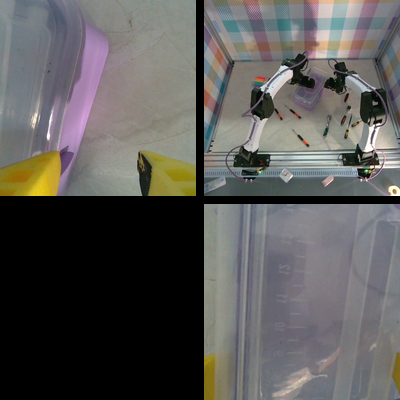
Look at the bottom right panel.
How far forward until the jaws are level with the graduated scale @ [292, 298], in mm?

90 mm

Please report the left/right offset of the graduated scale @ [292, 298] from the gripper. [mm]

left 18 mm

